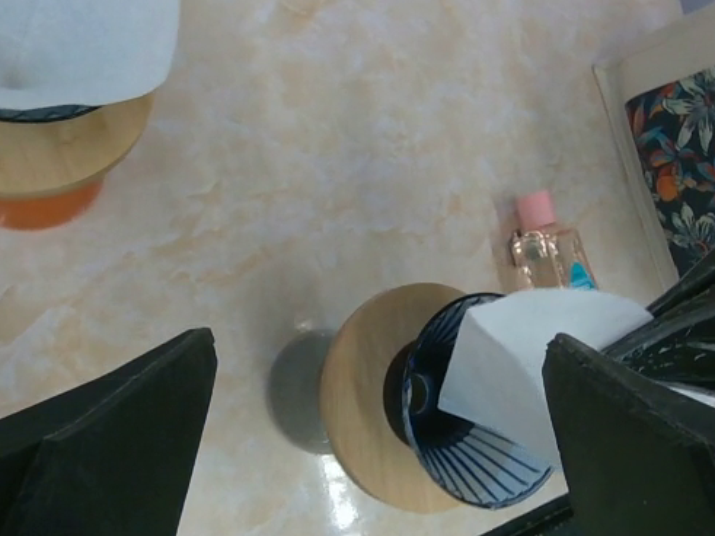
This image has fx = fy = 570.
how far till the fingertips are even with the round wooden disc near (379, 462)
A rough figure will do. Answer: roughly 3 cm
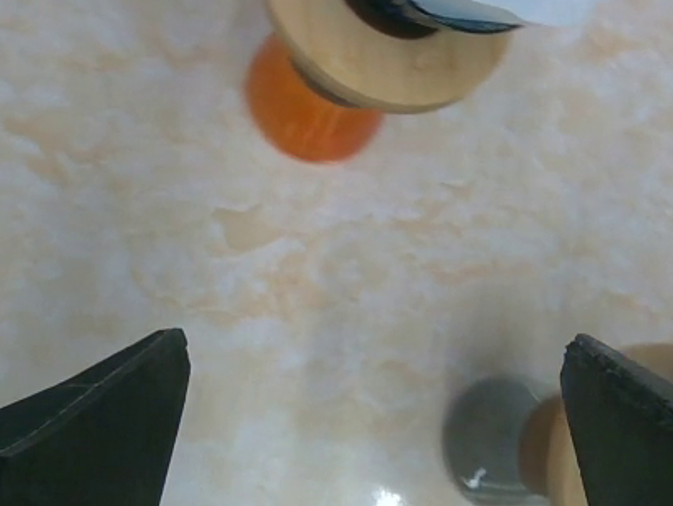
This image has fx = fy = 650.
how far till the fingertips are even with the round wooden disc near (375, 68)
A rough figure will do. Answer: roughly 16 cm
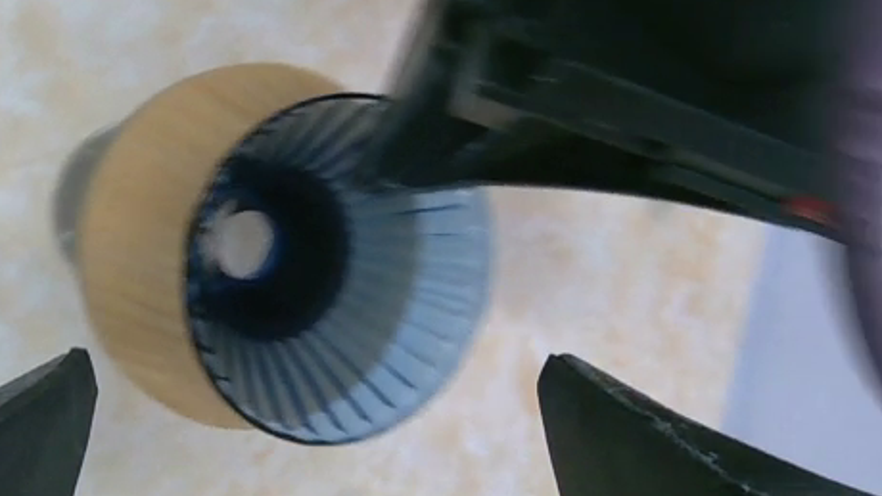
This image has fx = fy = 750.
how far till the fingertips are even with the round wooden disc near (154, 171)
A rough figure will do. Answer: roughly 8 cm
